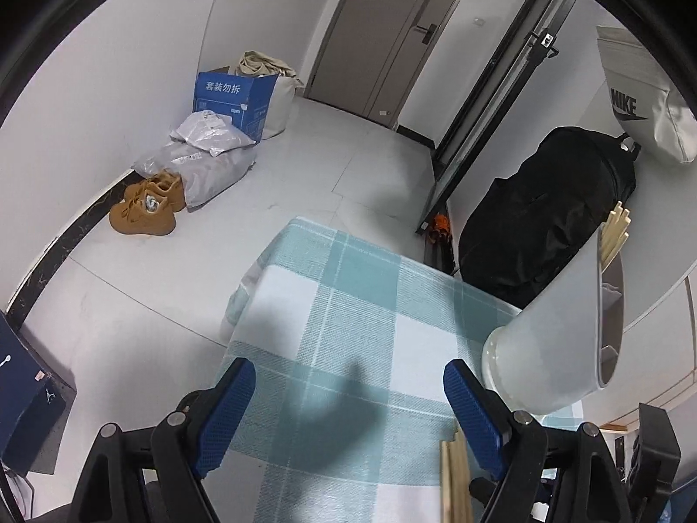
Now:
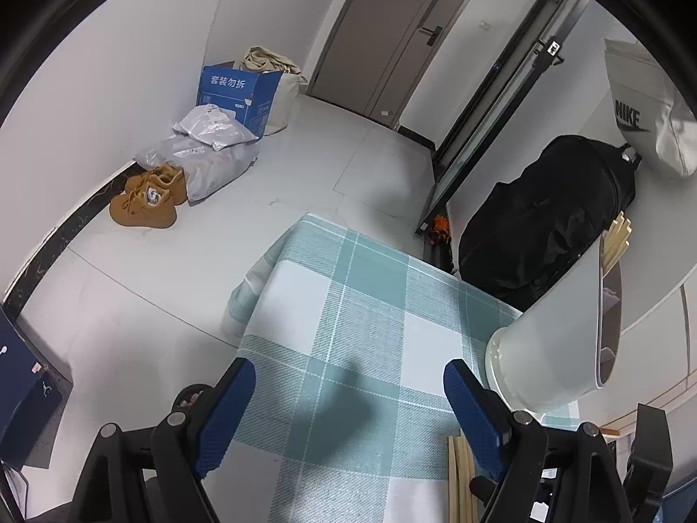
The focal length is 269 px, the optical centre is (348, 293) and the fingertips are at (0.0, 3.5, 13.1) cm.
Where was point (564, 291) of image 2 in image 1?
[561, 286]
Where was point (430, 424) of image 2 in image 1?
[421, 429]
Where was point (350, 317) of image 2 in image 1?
[337, 320]
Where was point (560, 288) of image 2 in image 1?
[558, 284]
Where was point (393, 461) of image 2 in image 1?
[382, 467]
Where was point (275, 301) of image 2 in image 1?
[261, 306]
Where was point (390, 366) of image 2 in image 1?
[379, 370]
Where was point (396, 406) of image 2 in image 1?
[385, 411]
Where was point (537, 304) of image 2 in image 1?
[534, 301]
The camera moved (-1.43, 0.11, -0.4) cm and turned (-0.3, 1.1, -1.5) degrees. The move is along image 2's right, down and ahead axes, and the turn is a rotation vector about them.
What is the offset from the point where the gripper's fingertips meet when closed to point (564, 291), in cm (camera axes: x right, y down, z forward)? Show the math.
Same point in image 1: (561, 286)
Lens distortion: too large to triangulate
Estimated depth ≈ 16.5 cm
Right of the camera ≈ 17.4 cm
Down from the camera ≈ -0.2 cm
From the fingertips = (right, down, depth) - fingertips = (17.4, -0.2, 16.5) - (0.0, 3.5, 13.1) = (17.4, -3.7, 3.4) cm
Is that point where the fingertips would close? no
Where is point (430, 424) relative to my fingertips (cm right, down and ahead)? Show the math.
Same point in image 1: (421, 429)
Lens distortion: too large to triangulate
Estimated depth ≈ 18.3 cm
Right of the camera ≈ 6.3 cm
Down from the camera ≈ 10.0 cm
From the fingertips = (right, down, depth) - fingertips = (6.3, 10.0, 18.3) - (0.0, 3.5, 13.1) = (6.3, 6.5, 5.2) cm
Is that point where the fingertips would close? no
